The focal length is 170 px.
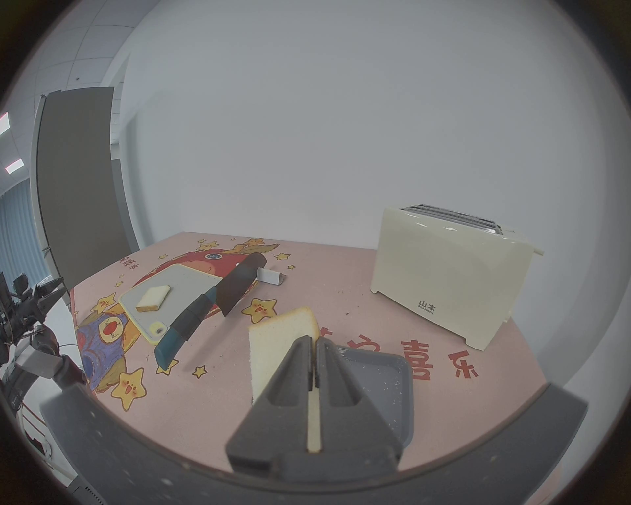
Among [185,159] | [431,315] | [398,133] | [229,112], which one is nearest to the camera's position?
[431,315]

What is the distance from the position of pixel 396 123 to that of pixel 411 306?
0.42 metres

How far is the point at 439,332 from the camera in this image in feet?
0.64

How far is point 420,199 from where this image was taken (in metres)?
0.40

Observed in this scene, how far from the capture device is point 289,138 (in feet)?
1.37

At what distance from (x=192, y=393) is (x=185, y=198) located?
71.1 centimetres

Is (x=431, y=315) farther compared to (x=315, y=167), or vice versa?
(x=315, y=167)

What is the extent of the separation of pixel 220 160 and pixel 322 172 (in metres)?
0.35

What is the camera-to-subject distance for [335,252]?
0.46 meters

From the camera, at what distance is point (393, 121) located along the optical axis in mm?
339

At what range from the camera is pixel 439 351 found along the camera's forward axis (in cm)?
17.0

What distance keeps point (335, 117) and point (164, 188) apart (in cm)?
77.3

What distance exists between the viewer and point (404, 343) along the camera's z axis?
193 millimetres

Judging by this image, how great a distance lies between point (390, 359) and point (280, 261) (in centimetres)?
33.9

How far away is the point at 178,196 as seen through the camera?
0.59 m

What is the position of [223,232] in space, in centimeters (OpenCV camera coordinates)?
(-34.8, -7.5, 60.6)

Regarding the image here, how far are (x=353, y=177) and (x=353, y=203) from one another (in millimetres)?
69

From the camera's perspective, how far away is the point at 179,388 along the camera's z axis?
0.441 ft

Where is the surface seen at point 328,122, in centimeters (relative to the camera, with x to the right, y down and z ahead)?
(3.5, -33.4, 37.8)

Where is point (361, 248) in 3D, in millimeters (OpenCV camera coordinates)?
(136, -13, 498)

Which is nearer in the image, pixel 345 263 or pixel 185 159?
pixel 345 263

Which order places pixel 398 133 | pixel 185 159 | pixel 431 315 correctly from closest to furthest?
pixel 431 315, pixel 398 133, pixel 185 159

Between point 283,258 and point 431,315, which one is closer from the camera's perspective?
point 431,315
